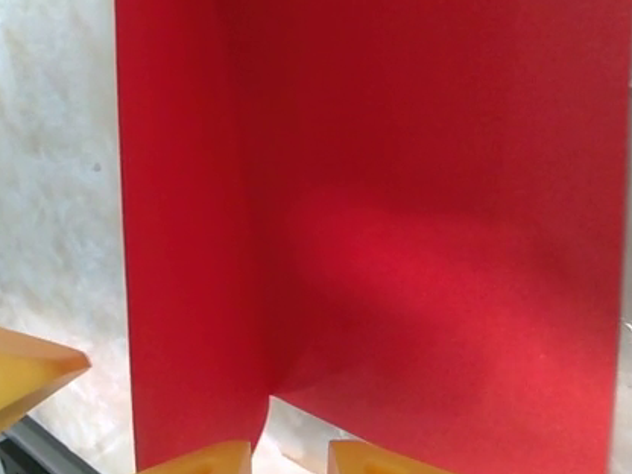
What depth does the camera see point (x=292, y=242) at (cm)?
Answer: 15.3 cm
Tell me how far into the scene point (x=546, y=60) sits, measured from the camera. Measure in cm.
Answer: 9.9 cm
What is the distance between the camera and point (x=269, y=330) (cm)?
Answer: 17.1 cm
